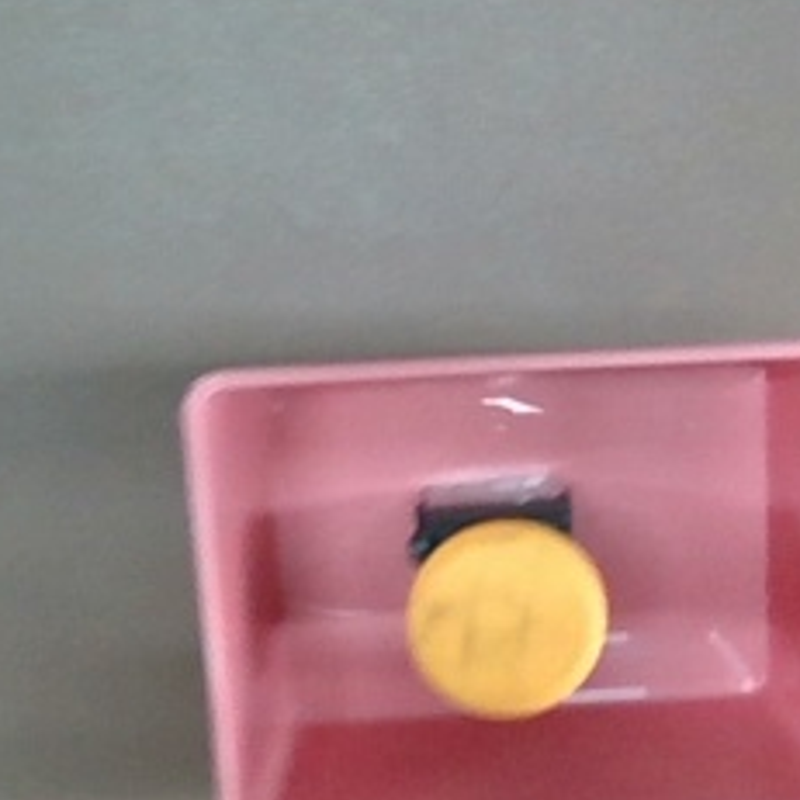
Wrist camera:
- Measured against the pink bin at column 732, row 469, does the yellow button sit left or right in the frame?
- Left
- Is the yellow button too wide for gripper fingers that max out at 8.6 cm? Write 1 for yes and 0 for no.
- 0
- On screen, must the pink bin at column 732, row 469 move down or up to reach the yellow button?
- Down
